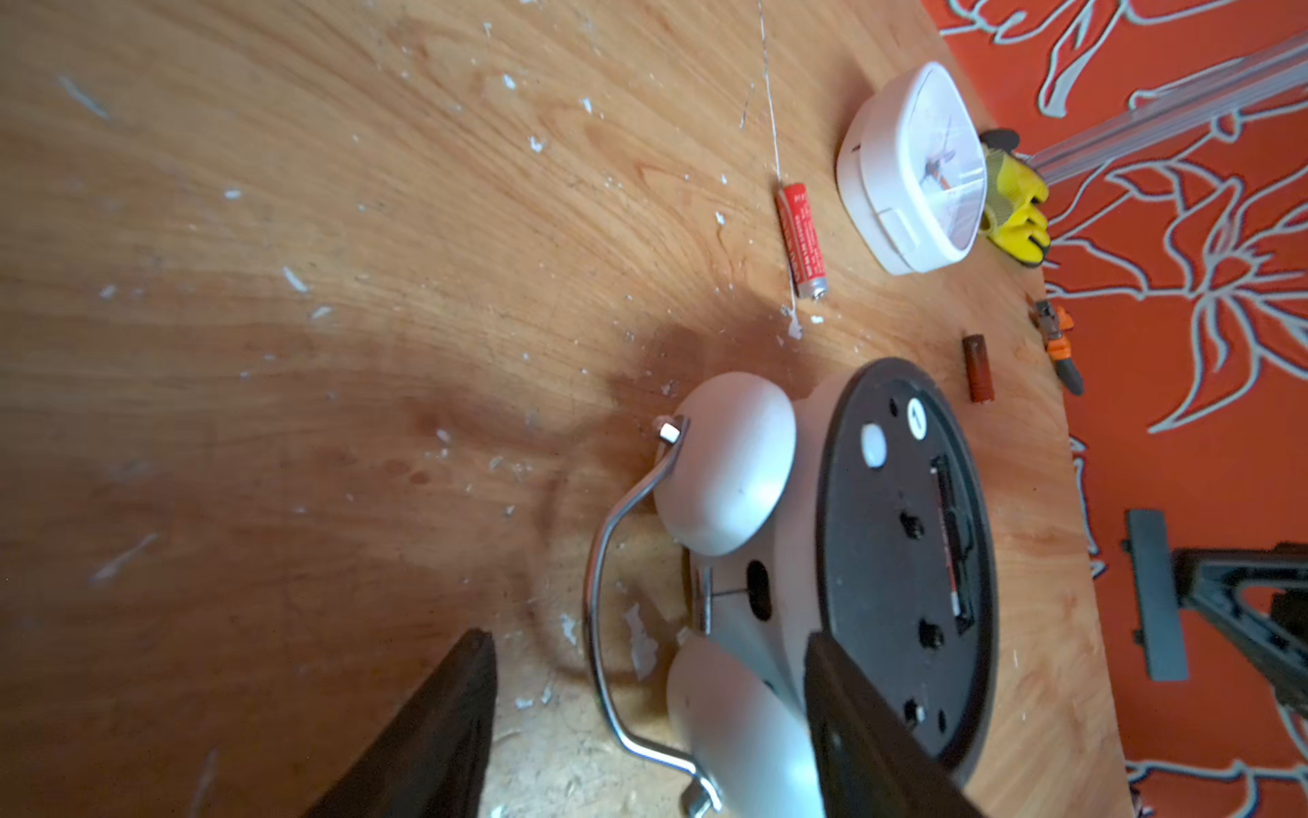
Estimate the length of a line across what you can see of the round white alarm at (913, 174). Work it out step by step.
Real span ≈ 9.7 cm
Endpoints: (877, 93), (953, 262)
Apparent span = √((953 − 877)² + (262 − 93)²) = 185 px
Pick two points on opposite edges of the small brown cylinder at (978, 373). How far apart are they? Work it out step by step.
Real span ≈ 4.8 cm
Endpoints: (973, 335), (983, 402)
Apparent span = √((983 − 973)² + (402 − 335)²) = 68 px
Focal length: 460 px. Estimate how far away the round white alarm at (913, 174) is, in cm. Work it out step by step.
Distance from the camera = focal length × real span ÷ apparent span = 460 × 9.7 ÷ 185 = 24.1 cm
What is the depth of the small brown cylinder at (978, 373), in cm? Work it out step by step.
Distance from the camera = focal length × real span ÷ apparent span = 460 × 4.8 ÷ 68 = 32.5 cm
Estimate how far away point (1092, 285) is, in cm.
60.8
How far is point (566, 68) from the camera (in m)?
0.15
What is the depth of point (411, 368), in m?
0.11
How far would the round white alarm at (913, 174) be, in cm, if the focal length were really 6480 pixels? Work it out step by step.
Distance from the camera = focal length × real span ÷ apparent span = 6480 × 9.7 ÷ 185 = 339.8 cm
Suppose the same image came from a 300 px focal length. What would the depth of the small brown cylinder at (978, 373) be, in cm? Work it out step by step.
Distance from the camera = focal length × real span ÷ apparent span = 300 × 4.8 ÷ 68 = 21.2 cm
